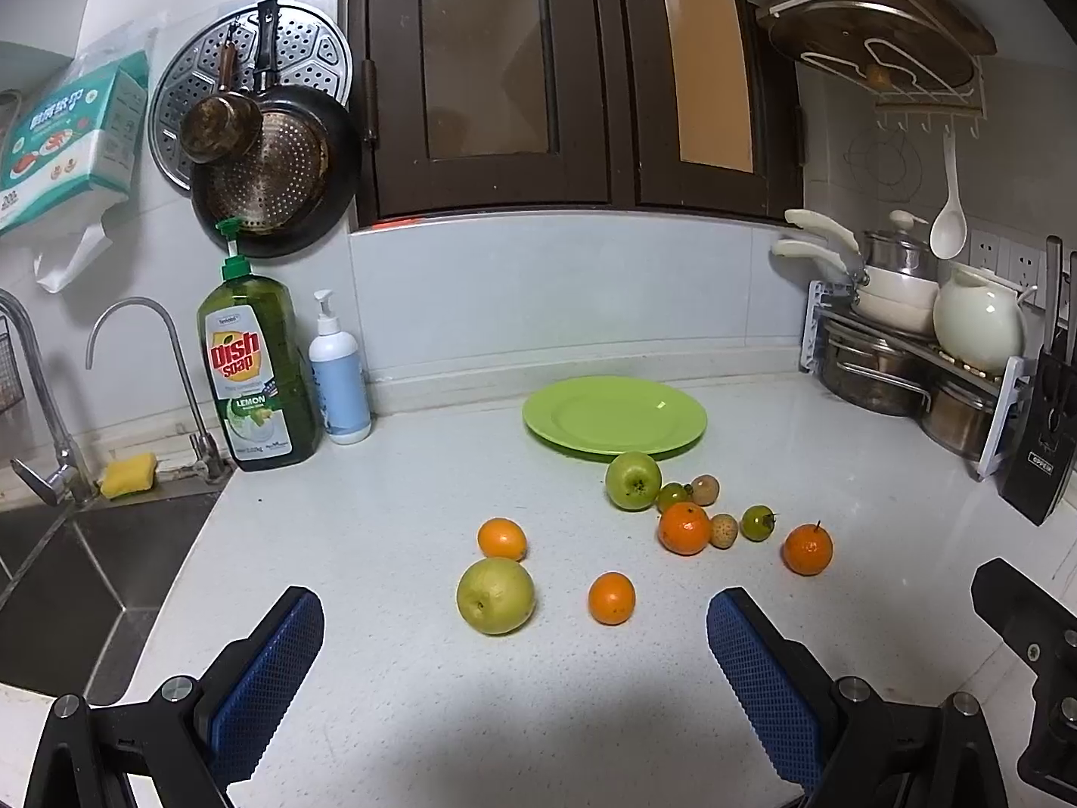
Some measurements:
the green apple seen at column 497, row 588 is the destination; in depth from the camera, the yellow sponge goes closer
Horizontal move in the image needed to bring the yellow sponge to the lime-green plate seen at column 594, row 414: right.
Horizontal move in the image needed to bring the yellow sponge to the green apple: right.
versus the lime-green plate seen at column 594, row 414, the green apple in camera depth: closer
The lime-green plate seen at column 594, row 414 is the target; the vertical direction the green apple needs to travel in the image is up.
